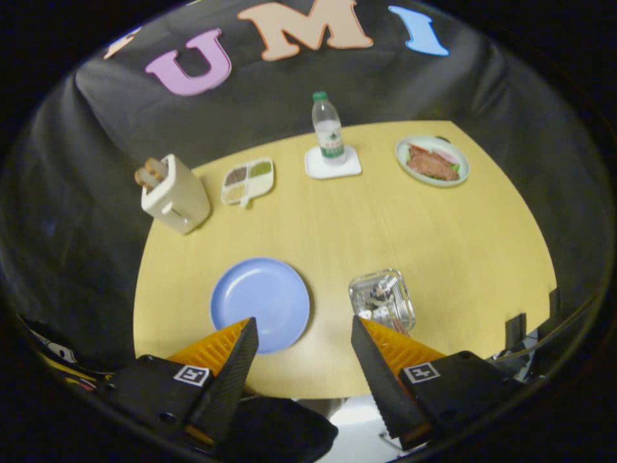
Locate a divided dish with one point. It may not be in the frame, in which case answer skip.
(248, 181)
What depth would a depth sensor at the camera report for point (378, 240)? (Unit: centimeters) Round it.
Approx. 39 cm.
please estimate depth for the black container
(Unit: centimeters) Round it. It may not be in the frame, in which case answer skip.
skip
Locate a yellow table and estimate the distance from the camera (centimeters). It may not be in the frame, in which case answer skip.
(445, 257), 33 cm
